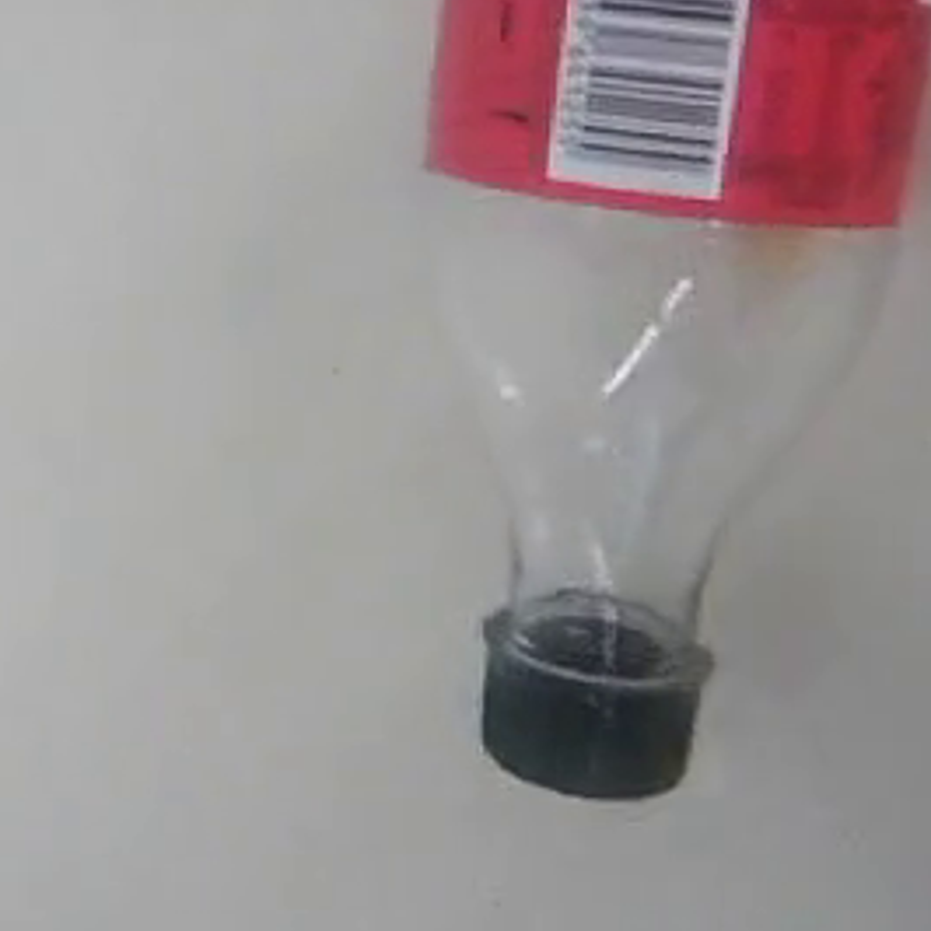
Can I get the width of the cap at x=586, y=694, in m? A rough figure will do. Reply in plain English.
Looks like 0.03 m.

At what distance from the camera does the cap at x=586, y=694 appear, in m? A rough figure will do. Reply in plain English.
Around 0.23 m.

